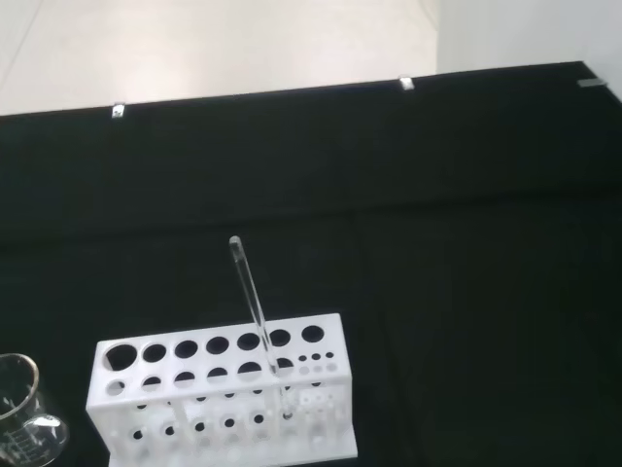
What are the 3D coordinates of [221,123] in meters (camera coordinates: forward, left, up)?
(0.978, 0.153, 0.183)

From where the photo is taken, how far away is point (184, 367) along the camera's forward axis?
1.738 ft

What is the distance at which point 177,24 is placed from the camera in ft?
9.404

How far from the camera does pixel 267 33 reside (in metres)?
2.785

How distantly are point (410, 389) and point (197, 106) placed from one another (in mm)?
632

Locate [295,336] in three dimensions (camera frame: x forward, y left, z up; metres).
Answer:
(0.551, 0.017, -0.095)

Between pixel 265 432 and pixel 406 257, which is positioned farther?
pixel 406 257

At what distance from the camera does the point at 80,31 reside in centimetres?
283.9

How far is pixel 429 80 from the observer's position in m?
1.060

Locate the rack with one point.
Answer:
[221, 401]

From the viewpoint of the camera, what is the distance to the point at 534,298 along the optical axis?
27.13 inches

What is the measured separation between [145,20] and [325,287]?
259.9 centimetres

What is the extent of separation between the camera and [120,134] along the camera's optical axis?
960 millimetres

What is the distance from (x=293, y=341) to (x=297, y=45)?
2.353 m

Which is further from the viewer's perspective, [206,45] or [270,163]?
[206,45]

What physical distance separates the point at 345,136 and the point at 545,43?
56.4 cm

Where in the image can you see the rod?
(252, 301)

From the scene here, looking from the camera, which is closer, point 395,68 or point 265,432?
point 265,432

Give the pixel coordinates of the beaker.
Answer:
(22, 413)

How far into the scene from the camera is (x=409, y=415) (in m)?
0.585
